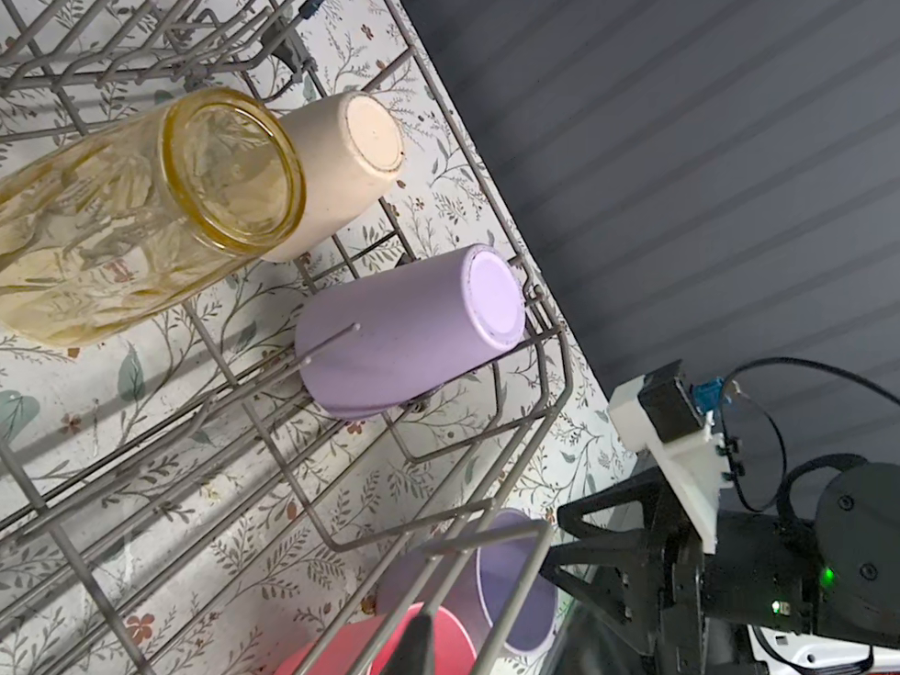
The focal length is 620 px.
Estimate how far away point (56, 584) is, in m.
0.288
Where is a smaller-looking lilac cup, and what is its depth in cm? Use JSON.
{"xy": [478, 596], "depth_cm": 34.6}
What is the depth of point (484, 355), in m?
0.349
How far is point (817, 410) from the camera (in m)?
0.721
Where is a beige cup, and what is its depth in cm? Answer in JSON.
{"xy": [343, 129], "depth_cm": 34.0}
